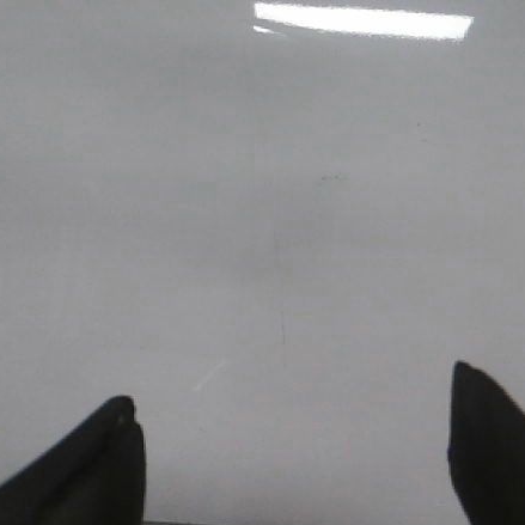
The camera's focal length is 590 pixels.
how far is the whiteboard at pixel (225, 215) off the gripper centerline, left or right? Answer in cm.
left: 4.0 cm
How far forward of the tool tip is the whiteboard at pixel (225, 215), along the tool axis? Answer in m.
0.219 m
